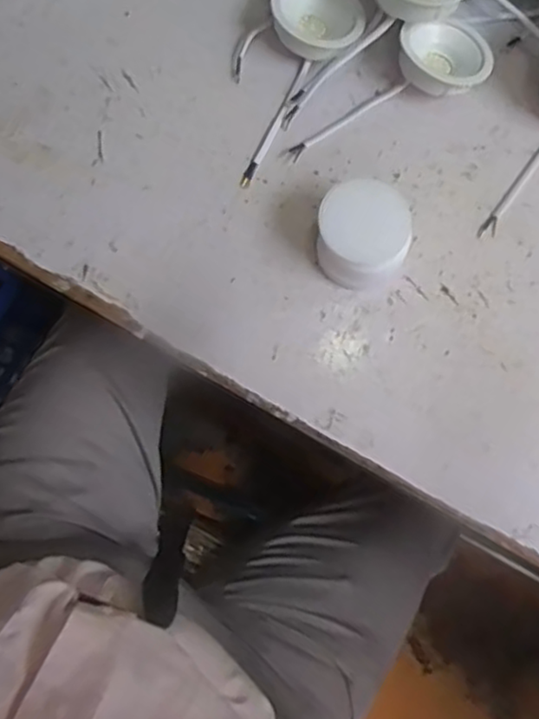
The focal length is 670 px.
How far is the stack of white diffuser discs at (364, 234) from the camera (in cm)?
46.9
